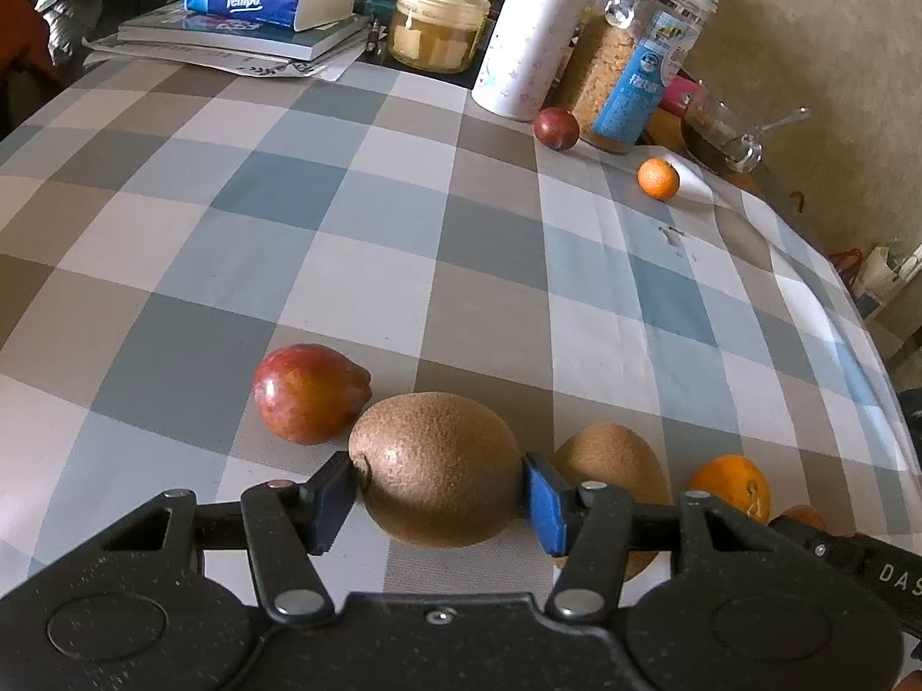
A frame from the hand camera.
Determine the physical width of the kiwi near (438, 463).
1. 2.3 centimeters 2. 4.5 centimeters
Answer: 2
